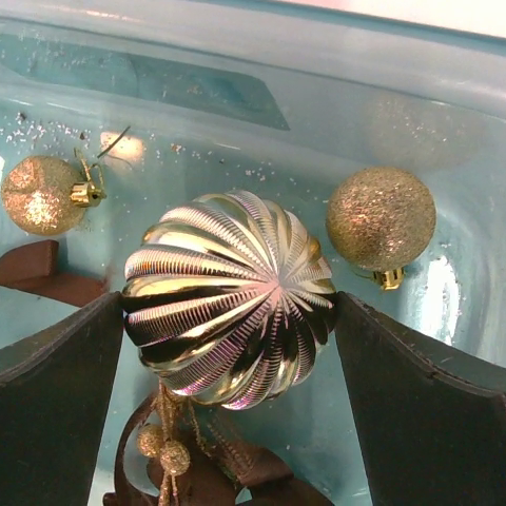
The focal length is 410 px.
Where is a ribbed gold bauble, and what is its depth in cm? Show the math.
Pixel: (227, 298)
Edge pixels: (183, 206), (274, 396)
Span in pixels = sqrt((274 - 183)^2 + (396 - 206)^2) = 211 px
Actual span ≈ 6.7 cm
Depth = focal length * actual span / span in pixels = 410 * 6.7 / 211 = 13.0 cm
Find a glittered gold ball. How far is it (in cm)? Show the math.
Pixel: (382, 220)
Edge pixels: (348, 261), (416, 177)
Span in pixels = sqrt((416 - 348)^2 + (261 - 177)^2) = 108 px
Actual span ≈ 3.6 cm
Depth = focal length * actual span / span in pixels = 410 * 3.6 / 108 = 13.7 cm
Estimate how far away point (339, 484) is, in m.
0.190
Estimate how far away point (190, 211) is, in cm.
13.2
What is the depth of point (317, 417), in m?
0.189
